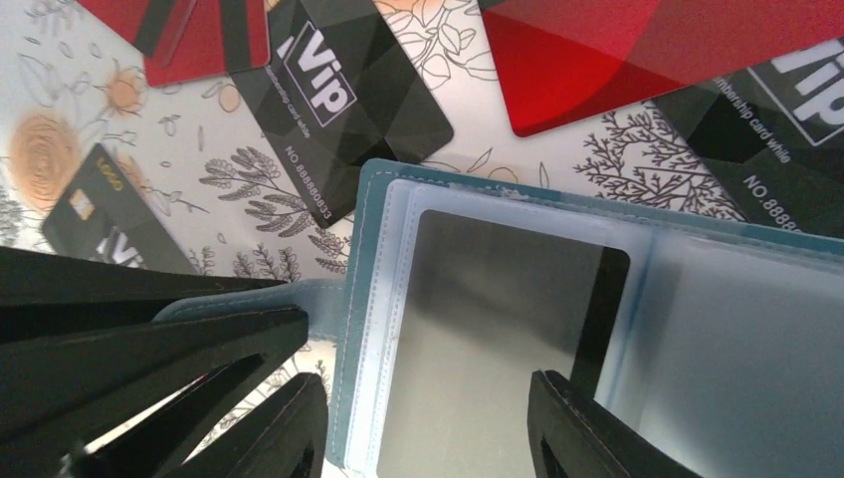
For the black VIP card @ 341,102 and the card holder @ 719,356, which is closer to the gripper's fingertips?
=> The card holder
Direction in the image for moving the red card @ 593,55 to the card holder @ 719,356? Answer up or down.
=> Down
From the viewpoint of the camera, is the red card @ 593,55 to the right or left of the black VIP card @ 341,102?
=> Right
